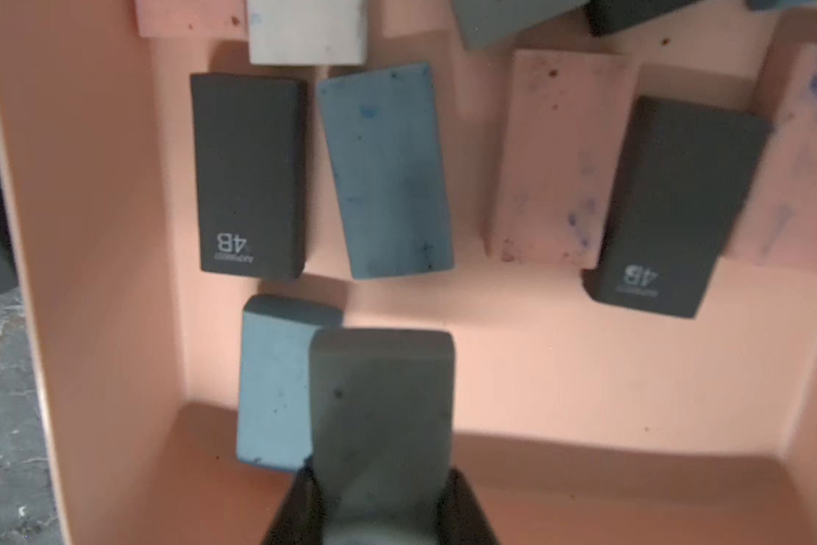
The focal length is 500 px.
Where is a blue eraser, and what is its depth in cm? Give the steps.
Position in the image: (274, 379)
Edges: (258, 465), (297, 298)
Span in the image = sqrt((297 - 258)^2 + (465 - 298)^2) = 171 px
Physical span ≈ 4.7 cm
Distance from the camera = focal length * physical span / span in the image = 500 * 4.7 / 171 = 13.7 cm
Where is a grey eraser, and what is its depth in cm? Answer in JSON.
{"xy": [383, 410], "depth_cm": 8.3}
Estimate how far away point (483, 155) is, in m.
0.12
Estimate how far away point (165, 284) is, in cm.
13.5
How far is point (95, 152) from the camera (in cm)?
10.7
